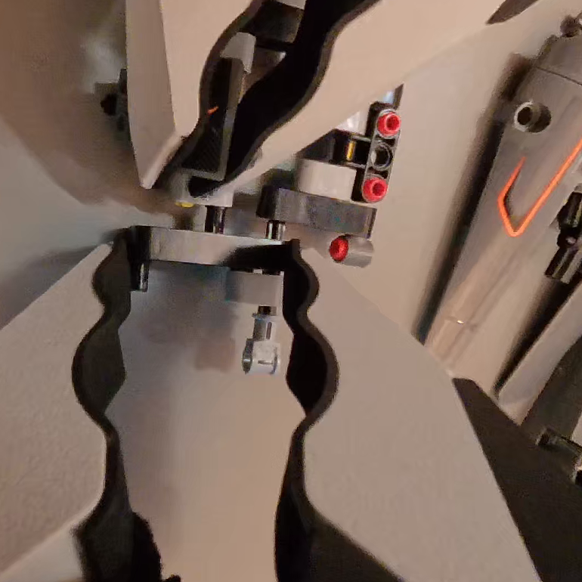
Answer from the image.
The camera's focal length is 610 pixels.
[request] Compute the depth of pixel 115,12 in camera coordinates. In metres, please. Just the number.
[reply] 0.140
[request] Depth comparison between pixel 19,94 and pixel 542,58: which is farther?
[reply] pixel 542,58
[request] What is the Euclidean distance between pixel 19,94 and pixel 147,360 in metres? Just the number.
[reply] 0.073
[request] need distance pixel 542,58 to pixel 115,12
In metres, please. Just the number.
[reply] 0.115
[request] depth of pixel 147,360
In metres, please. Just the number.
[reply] 0.160
